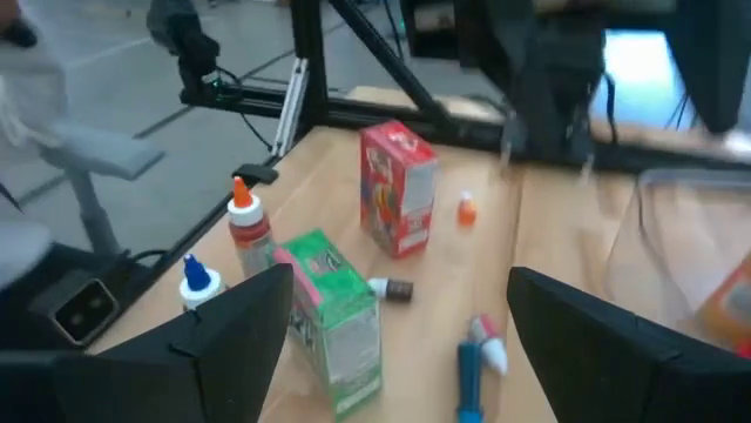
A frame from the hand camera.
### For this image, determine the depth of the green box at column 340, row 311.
0.206 m

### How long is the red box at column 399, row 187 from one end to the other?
0.135 m

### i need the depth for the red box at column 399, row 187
0.342 m

